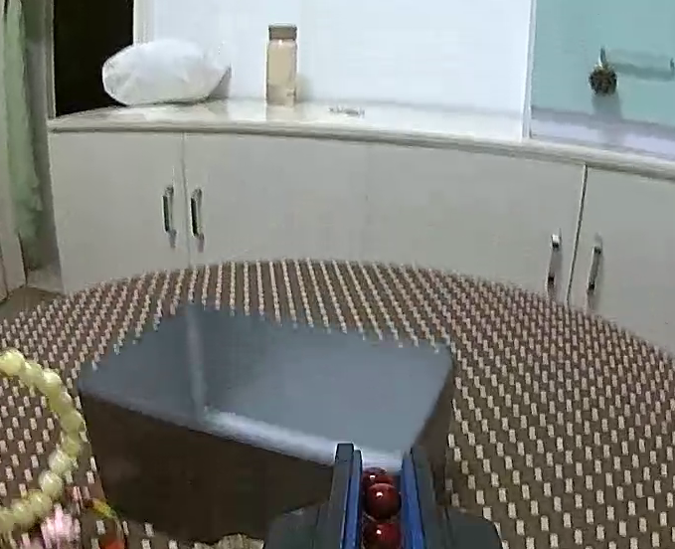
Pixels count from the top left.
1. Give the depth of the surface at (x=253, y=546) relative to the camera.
Estimated at 8.8 inches.
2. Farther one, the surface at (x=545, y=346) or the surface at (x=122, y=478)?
The farther one is the surface at (x=545, y=346).
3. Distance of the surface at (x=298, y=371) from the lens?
Estimated at 11.9 inches.
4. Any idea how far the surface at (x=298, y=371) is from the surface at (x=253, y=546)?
About 3.9 inches apart.
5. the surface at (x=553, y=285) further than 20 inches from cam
yes
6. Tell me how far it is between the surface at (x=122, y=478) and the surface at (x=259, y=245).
I'd say 37.6 inches.
